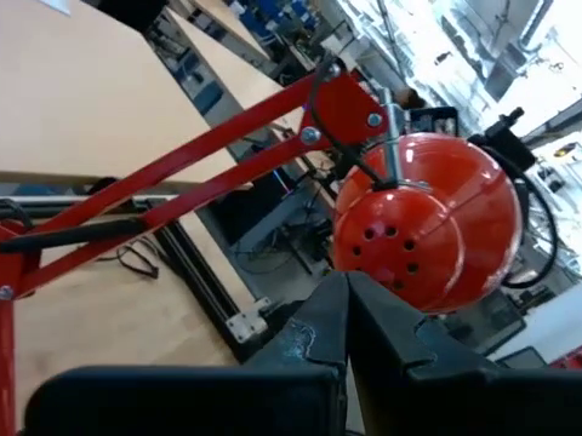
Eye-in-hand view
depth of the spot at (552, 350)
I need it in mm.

Roughly 3980 millimeters from the viewpoint.

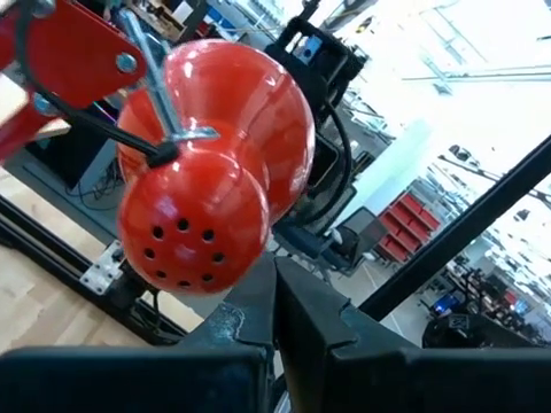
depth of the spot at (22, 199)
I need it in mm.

Roughly 734 millimeters from the viewpoint.

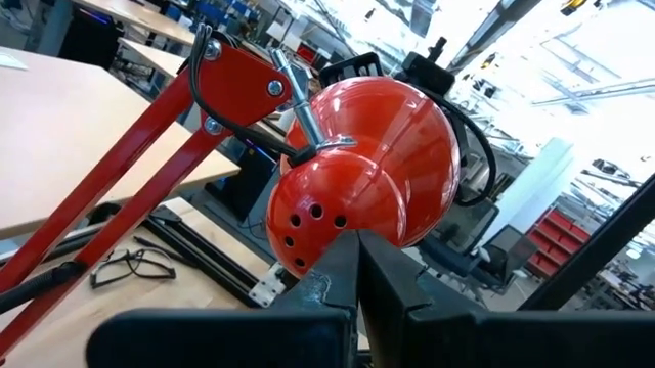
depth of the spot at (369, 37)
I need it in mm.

Roughly 5289 millimeters from the viewpoint.

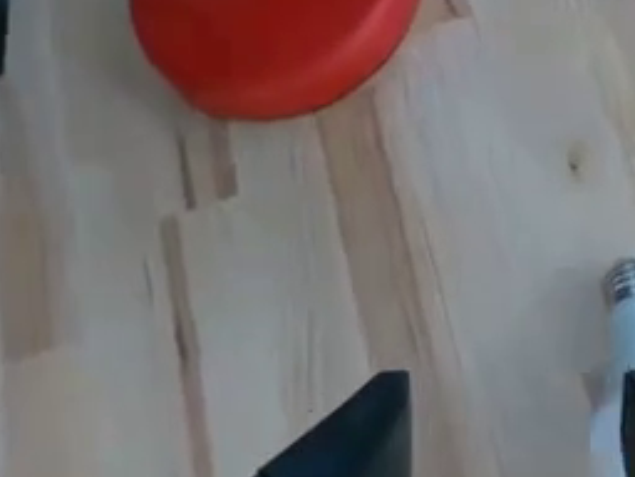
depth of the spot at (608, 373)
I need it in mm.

Roughly 313 millimeters from the viewpoint.

